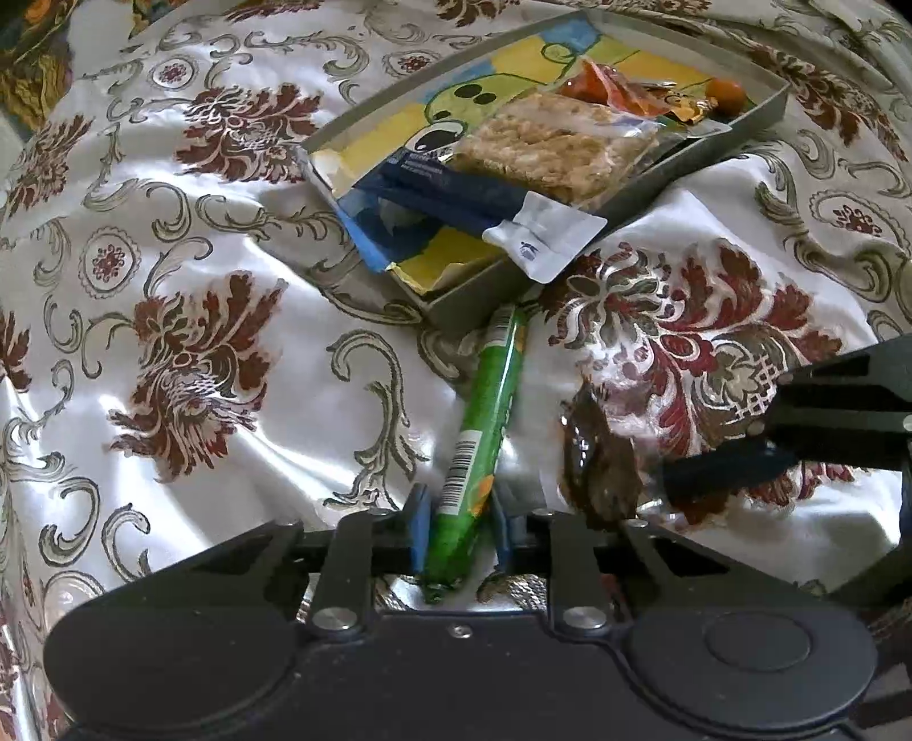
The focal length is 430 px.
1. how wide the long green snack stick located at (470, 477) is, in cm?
Approx. 1.7 cm
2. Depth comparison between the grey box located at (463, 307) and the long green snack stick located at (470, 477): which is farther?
The grey box
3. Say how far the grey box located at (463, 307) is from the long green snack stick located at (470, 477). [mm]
Approx. 83 mm
